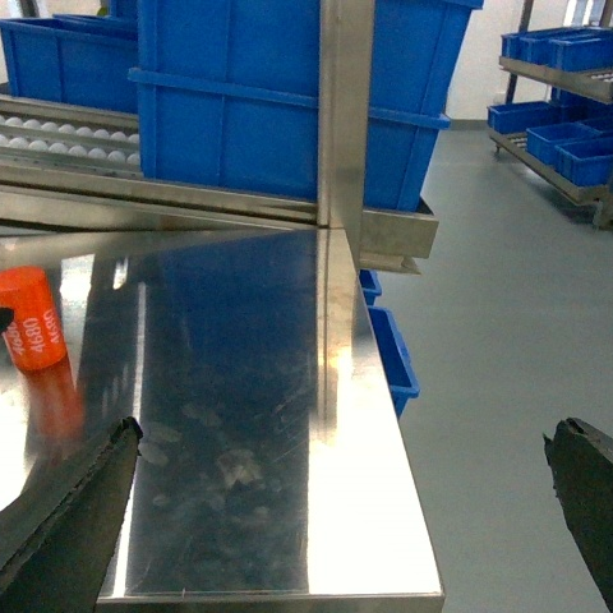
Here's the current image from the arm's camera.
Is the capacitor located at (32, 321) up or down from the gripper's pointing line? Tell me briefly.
You'd move down.

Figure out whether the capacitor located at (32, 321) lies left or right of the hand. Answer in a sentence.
Relative to the gripper, the capacitor located at (32, 321) is on the left.

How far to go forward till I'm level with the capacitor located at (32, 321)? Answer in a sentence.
Along where the gripper points, the separation between its tips and the capacitor located at (32, 321) is 299 mm.

